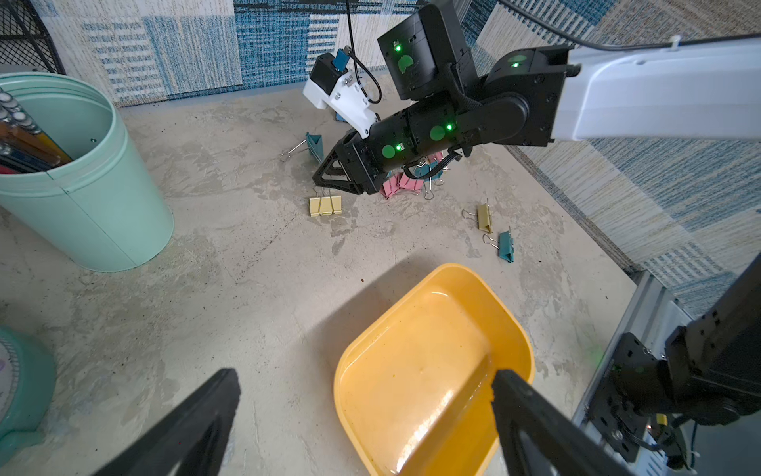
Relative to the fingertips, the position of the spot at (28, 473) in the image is lower.
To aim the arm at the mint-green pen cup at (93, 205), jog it 22.2 centimetres left and 0.8 centimetres up.
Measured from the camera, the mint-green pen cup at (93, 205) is 21.5 centimetres away.
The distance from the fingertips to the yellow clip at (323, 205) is 34.1 centimetres.
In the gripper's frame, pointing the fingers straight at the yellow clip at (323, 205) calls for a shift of 7.0 centimetres left and 6.8 centimetres down.
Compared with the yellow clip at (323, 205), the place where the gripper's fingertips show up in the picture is lower.
